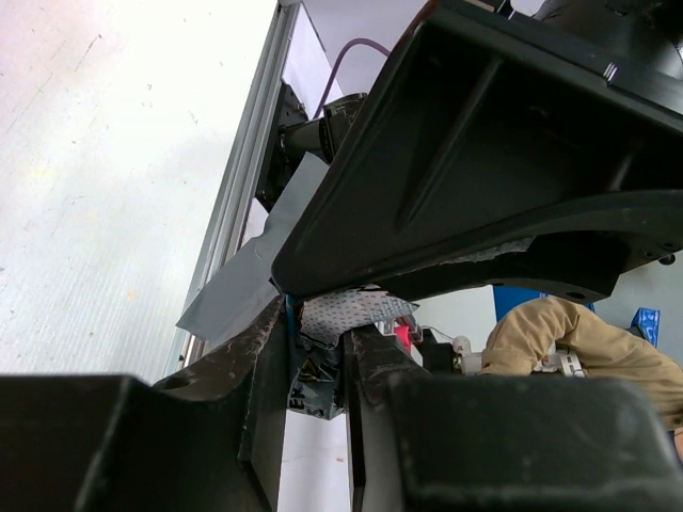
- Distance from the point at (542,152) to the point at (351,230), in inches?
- 2.1 inches
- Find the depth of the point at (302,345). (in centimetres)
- 12.2 centimetres
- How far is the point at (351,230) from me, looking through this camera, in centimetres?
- 10.7 centimetres
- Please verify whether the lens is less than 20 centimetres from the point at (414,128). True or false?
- True
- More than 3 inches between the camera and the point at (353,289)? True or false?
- True
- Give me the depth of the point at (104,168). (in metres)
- 0.290 metres
